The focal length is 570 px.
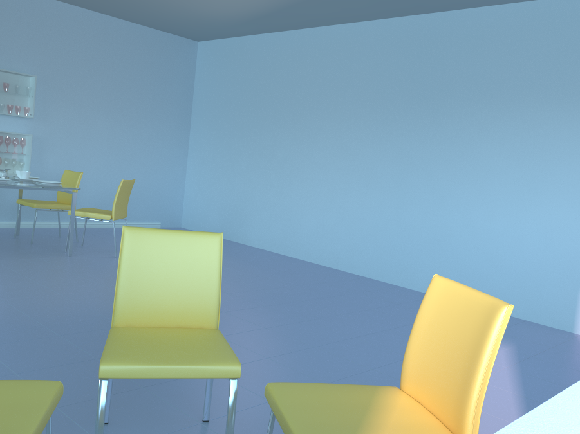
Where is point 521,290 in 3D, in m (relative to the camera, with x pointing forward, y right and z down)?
(4.32, 1.76, 0.56)

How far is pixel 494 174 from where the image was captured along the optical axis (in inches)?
179

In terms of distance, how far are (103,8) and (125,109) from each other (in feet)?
3.92

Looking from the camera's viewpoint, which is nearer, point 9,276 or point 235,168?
point 9,276

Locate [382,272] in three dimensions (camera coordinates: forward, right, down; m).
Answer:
(5.29, 0.86, 0.52)

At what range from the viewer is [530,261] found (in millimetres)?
4270

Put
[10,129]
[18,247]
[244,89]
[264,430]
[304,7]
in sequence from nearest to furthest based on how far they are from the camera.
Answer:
1. [264,430]
2. [18,247]
3. [304,7]
4. [10,129]
5. [244,89]

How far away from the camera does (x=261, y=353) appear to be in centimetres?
293

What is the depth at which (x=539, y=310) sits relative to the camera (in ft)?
13.8

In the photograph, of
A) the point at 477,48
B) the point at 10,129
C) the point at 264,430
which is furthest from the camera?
the point at 10,129

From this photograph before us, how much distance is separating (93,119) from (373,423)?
614cm

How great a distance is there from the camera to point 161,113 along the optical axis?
7.35m

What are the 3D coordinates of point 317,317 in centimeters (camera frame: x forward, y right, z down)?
(374, 18, 66)

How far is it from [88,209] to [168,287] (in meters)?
3.69

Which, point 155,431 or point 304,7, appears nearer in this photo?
point 155,431

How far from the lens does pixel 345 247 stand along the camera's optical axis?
5629mm

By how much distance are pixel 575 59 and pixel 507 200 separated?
116cm

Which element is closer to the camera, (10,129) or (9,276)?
(9,276)

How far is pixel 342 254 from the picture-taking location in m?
5.65

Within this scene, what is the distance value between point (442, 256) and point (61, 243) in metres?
3.59

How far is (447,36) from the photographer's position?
5.02 m

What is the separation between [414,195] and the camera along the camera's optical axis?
5.04 metres

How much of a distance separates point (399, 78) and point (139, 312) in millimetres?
4042
